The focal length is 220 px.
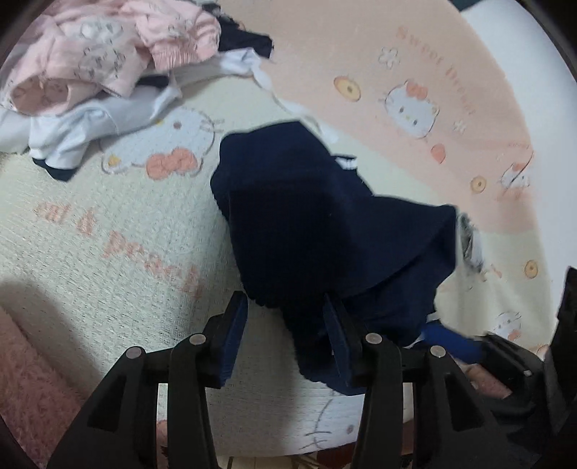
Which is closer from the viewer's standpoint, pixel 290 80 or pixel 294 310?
pixel 294 310

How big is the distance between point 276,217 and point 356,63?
42.3cm

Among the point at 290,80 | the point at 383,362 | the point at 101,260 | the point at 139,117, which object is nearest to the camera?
the point at 383,362

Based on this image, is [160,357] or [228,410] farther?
[228,410]

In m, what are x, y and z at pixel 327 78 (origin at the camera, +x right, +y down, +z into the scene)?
(0.083, -0.309, 0.337)

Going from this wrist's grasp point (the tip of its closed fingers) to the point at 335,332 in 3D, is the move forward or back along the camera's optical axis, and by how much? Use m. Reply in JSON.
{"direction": "back", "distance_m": 0.040}

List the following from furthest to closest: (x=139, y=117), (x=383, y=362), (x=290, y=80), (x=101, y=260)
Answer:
(x=290, y=80), (x=139, y=117), (x=101, y=260), (x=383, y=362)

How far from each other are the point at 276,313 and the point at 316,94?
341mm

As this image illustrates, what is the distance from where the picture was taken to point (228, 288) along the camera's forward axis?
0.150m

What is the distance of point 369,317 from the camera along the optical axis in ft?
0.391

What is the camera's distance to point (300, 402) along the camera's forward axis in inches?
5.36

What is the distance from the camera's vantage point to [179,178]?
0.163 meters

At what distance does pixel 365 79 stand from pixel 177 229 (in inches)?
17.77

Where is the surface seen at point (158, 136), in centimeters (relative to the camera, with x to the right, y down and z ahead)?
(-11.7, -9.5, 16.5)

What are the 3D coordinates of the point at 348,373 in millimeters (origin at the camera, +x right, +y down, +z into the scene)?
(23, 48, 66)

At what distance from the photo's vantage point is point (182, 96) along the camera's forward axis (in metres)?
0.195

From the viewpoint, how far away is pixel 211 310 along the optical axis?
0.139 m

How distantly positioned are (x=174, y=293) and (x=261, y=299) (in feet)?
0.194

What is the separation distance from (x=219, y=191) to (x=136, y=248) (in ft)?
0.246

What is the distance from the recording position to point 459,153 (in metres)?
0.451

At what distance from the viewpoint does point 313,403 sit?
13.9 centimetres

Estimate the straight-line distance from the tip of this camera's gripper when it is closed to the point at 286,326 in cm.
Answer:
3.3

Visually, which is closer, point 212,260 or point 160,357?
point 160,357

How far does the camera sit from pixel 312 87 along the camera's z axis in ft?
1.046

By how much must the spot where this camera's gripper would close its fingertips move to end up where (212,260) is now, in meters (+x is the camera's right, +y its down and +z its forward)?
(-0.051, -0.020, 0.022)

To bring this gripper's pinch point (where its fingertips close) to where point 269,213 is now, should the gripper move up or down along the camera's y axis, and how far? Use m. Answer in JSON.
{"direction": "up", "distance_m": 0.049}

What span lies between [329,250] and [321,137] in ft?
0.668
